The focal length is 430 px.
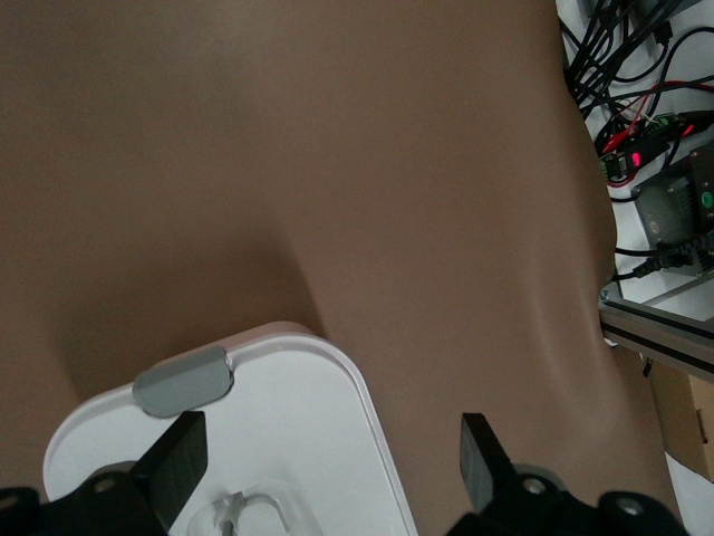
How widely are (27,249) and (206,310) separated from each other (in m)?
0.170

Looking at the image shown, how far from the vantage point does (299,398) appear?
0.312 metres

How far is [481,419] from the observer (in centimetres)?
14.2

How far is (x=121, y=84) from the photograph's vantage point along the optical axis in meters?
0.392

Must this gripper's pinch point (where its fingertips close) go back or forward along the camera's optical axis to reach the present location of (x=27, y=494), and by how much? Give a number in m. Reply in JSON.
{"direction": "back", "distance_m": 0.064}

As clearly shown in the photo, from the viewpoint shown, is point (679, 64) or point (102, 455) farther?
point (679, 64)

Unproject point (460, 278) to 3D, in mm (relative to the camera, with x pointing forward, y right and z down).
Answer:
(483, 111, 7)

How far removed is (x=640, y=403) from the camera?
56.2cm

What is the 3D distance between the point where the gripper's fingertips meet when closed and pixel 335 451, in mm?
176

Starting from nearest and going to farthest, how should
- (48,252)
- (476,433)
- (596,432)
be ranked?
(476,433)
(48,252)
(596,432)

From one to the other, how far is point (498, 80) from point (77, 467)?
0.506m

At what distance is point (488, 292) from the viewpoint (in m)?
0.492

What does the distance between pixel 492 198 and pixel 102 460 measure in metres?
0.426

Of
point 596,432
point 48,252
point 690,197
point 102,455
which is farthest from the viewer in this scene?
point 596,432

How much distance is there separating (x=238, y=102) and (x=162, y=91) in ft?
0.225

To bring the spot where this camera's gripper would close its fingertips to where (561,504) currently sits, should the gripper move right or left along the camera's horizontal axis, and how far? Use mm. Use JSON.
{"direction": "right", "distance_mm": 57}

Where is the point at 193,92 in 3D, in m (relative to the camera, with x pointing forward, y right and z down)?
(0.404, -0.157, -0.170)

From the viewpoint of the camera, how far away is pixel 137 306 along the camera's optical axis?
1.393ft

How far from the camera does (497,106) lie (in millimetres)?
461

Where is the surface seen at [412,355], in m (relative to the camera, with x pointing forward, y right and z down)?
(0.486, 0.058, 0.093)

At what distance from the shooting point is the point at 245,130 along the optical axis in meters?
0.418

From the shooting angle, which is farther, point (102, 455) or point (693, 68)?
point (693, 68)

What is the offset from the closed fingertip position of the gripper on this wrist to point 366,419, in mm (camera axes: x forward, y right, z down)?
(161, 15, 48)

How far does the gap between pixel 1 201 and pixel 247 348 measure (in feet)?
0.934

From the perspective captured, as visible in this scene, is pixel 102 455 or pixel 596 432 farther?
pixel 596 432

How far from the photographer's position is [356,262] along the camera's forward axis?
0.458 meters

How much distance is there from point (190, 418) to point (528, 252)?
43.7 centimetres
